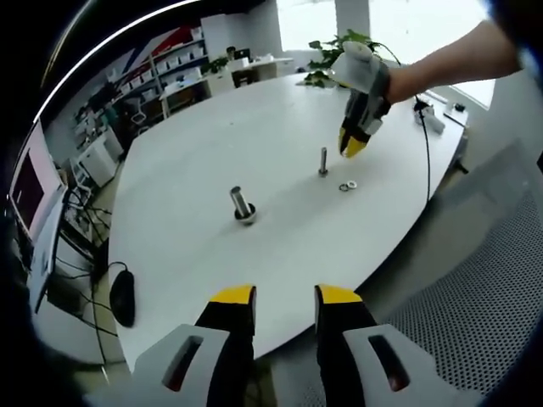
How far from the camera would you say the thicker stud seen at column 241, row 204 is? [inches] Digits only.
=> 10.3
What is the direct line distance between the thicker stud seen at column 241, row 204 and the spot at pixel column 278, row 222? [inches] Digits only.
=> 2.6
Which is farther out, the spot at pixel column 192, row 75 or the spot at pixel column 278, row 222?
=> spot at pixel column 192, row 75
